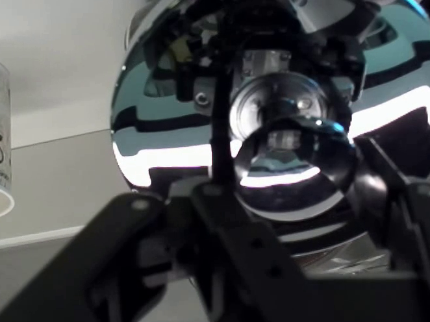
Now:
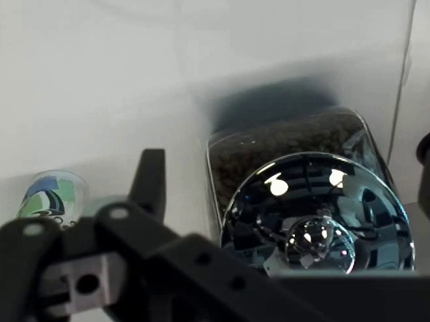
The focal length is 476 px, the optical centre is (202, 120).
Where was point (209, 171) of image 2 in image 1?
hidden
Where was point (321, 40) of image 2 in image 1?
out of view
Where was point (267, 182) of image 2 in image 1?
hidden
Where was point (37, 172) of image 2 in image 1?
out of view
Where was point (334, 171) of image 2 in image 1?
hidden
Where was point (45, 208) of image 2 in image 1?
out of view
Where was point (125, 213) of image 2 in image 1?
on the gripper
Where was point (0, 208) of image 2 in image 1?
out of view
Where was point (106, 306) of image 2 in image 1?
on the gripper
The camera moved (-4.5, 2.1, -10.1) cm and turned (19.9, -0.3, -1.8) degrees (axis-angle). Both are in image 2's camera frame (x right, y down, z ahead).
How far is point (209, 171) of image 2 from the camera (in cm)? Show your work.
Match in image 1: hidden, so can't triangulate
Estimated depth: about 37.6 cm
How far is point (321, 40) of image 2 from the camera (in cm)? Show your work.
Match in image 1: out of view, so can't triangulate
Estimated depth: about 39.8 cm
